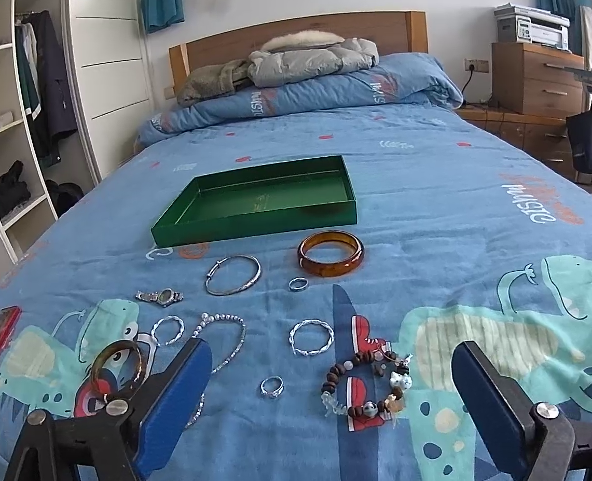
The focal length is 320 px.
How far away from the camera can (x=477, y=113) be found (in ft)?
4.50

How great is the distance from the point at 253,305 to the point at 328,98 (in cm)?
121.9

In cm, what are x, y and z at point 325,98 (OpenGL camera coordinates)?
(11.6, 62.5, -131.1)

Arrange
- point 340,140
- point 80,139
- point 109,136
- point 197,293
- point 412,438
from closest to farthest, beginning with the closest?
1. point 412,438
2. point 197,293
3. point 340,140
4. point 80,139
5. point 109,136

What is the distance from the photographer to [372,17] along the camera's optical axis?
4.820 feet

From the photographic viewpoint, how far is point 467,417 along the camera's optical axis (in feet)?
0.59

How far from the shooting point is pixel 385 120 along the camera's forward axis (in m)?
1.03

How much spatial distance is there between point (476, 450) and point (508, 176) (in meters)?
0.52

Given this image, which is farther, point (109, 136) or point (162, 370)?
point (109, 136)

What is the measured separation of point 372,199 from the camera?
19.04 inches

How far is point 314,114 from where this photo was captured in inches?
50.16

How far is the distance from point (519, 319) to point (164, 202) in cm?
64.5

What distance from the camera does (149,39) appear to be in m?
1.67

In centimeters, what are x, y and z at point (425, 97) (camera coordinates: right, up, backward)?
(57.8, 66.8, -128.0)

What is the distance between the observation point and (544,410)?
0.05m

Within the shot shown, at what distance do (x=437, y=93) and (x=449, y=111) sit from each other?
12.7 centimetres

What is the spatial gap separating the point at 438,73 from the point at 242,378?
1515mm

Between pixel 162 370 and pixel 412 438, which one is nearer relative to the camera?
pixel 412 438

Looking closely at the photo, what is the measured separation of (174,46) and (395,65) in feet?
4.45

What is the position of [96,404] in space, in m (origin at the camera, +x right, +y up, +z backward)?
(-0.205, -0.158, -0.243)

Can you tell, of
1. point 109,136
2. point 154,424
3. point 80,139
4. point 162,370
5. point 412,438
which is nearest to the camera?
point 154,424

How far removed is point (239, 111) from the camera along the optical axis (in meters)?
1.37

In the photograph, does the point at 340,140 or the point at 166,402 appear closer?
the point at 166,402
